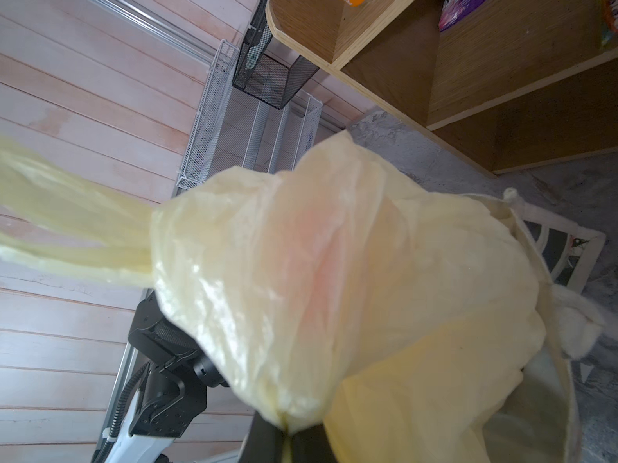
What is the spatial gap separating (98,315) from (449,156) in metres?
0.825

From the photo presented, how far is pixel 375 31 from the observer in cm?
23.3

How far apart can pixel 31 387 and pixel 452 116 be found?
0.909 metres

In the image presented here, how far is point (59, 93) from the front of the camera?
0.538 m

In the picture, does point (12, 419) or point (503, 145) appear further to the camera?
point (12, 419)

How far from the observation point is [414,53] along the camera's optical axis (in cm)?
34.7

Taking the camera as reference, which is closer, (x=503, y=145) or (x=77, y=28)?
(x=503, y=145)

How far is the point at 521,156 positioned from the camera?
40.1cm

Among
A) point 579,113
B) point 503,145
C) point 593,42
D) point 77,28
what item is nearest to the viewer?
point 593,42

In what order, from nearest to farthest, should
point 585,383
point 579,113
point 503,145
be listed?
point 585,383, point 579,113, point 503,145

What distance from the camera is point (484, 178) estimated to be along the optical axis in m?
0.457

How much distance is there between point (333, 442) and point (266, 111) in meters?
0.675

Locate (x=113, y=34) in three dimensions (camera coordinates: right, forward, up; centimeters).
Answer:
(-48.1, 58.9, 45.5)

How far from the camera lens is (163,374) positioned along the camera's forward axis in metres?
0.259

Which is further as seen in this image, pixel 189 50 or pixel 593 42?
pixel 189 50

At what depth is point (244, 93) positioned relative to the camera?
635mm

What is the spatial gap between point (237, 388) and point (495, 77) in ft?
1.186

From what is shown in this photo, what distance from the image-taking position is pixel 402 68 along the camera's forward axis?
0.335 m

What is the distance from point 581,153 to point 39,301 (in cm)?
96.4

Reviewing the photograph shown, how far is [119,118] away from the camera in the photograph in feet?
1.960

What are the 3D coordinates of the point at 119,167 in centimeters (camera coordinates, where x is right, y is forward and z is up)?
(-46.8, 59.7, 14.7)

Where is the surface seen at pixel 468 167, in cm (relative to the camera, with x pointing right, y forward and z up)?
(27.2, 48.4, 10.5)

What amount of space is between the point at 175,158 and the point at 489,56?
0.656 metres
